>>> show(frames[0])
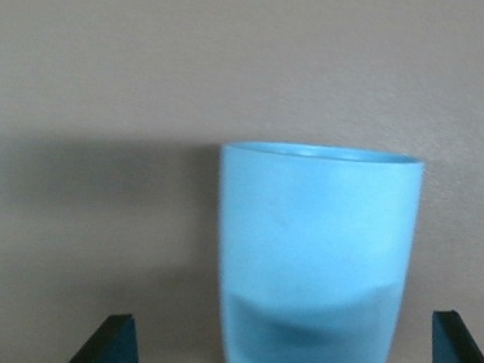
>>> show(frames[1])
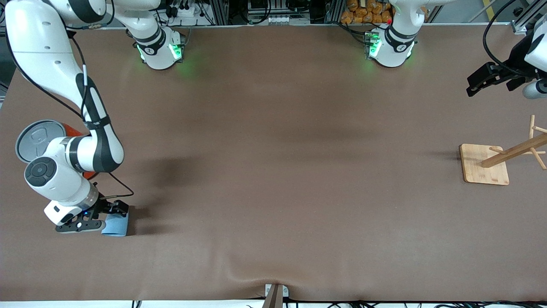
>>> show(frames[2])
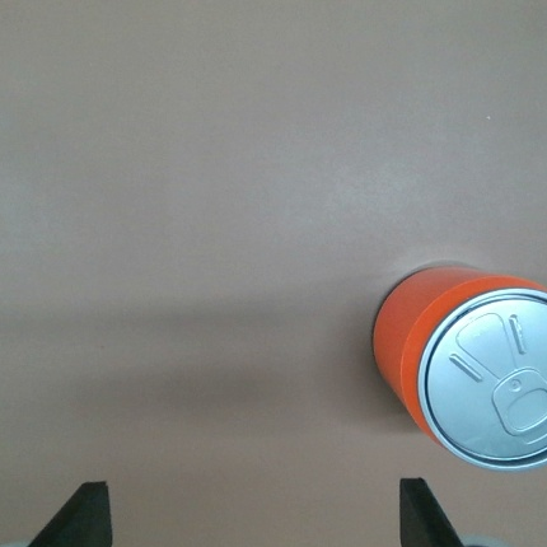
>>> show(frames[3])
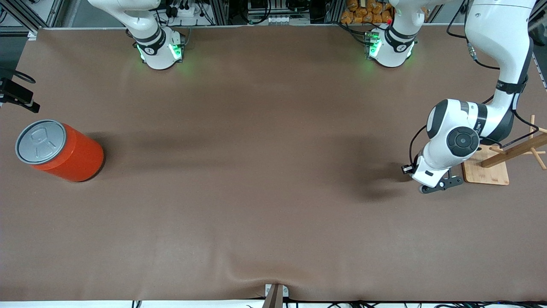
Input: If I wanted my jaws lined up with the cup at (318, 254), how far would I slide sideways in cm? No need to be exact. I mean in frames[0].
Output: 1cm to the right
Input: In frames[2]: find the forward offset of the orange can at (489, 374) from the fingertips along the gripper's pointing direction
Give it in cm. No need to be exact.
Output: 27cm
